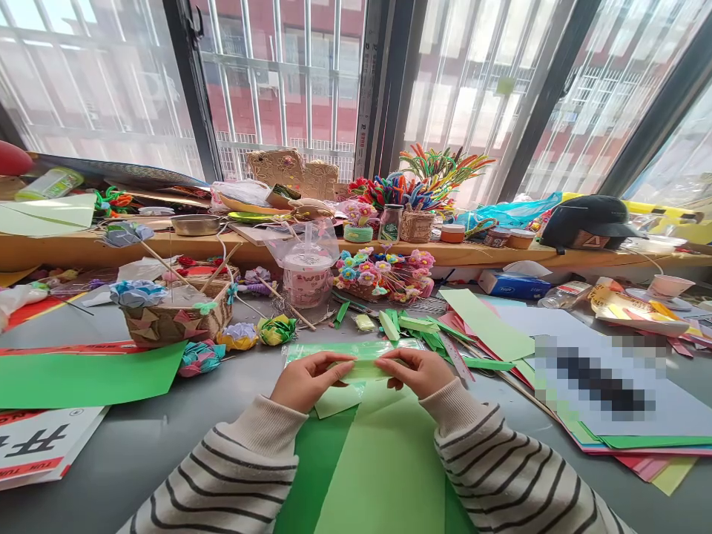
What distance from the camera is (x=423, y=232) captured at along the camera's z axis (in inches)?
23.30

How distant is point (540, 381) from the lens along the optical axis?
1.170ft

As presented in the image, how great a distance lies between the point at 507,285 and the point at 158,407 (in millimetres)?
713

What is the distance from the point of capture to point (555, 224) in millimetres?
651

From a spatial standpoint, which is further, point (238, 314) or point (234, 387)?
point (238, 314)

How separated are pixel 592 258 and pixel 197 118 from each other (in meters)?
1.457

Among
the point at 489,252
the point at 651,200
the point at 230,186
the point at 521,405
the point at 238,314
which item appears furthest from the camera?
the point at 651,200

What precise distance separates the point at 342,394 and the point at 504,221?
69.9cm

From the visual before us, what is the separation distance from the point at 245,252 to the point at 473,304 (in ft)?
1.791

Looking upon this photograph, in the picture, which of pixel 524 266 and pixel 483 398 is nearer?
pixel 483 398

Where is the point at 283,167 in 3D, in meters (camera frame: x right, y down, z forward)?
(-0.312, -0.571, 1.020)

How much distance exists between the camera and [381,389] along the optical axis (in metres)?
0.304

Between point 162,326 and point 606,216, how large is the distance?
1035 mm

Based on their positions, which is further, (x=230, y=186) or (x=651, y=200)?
(x=651, y=200)

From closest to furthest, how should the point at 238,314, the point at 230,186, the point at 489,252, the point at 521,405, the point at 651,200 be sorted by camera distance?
the point at 521,405
the point at 238,314
the point at 489,252
the point at 230,186
the point at 651,200

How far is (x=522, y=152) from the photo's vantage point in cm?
104.9

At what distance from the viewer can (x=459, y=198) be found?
1092mm

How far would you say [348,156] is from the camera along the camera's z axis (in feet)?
3.431

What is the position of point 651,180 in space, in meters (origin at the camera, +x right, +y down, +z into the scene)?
(1.381, -0.539, 1.016)

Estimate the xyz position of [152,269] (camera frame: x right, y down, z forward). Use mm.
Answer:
(-405, 6, 490)

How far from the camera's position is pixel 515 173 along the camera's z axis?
109.5cm

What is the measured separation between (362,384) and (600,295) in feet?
2.359

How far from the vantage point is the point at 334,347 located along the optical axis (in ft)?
1.284
